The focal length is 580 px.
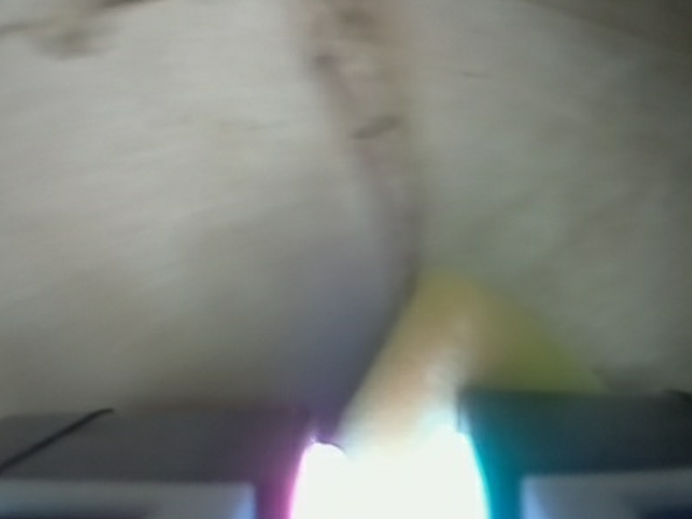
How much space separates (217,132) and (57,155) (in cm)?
1.9

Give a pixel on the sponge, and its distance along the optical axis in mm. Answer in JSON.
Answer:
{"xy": [430, 347], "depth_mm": 74}

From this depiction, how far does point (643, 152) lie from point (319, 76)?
0.140 ft

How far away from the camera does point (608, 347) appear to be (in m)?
0.07

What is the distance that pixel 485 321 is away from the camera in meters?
0.07

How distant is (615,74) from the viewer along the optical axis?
7.2cm

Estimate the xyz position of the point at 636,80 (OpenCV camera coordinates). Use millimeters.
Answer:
(37, -23, 72)

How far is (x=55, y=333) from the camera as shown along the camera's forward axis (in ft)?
0.23

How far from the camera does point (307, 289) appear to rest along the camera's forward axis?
0.235 feet

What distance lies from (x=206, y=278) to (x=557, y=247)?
4.4 cm

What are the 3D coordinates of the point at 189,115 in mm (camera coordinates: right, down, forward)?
(-19, -17, 69)

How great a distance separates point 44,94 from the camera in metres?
0.07

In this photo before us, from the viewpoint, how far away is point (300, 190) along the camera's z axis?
71mm

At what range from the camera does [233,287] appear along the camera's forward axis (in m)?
0.07
